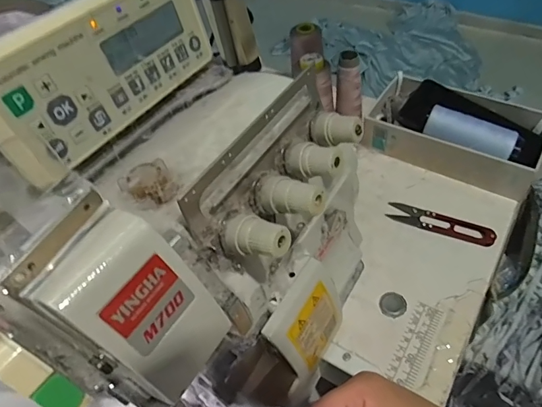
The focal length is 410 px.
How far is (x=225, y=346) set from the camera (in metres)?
0.257

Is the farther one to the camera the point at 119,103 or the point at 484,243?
the point at 484,243

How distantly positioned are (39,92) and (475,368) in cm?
83.0

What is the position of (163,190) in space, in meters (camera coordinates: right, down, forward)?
(-0.057, -0.007, 0.231)

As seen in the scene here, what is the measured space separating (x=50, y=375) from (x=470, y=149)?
0.436 m

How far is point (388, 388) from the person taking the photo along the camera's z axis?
258 millimetres

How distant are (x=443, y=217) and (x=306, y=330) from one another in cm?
23.4

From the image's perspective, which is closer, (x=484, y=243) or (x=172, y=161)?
(x=172, y=161)

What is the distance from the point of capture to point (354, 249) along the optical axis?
40.7 centimetres

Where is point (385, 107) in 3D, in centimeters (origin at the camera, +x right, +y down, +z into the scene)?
(15.8, -13.0, 54.4)

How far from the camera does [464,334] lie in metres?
0.365

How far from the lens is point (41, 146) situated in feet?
0.748

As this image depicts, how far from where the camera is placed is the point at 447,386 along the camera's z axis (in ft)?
1.104

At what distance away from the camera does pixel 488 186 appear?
1.537ft

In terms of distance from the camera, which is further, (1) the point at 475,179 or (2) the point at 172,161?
(1) the point at 475,179

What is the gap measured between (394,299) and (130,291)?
292 mm

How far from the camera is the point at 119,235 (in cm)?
17.3

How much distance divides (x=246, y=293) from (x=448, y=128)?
1.094 feet

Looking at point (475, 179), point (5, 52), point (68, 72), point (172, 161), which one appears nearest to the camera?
point (5, 52)

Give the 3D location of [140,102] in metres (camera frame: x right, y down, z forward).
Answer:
(-0.081, -0.063, 0.269)

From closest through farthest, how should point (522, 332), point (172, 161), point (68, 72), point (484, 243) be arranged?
1. point (68, 72)
2. point (172, 161)
3. point (484, 243)
4. point (522, 332)

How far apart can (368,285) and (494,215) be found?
176mm

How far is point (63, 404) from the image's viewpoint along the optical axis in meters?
0.193
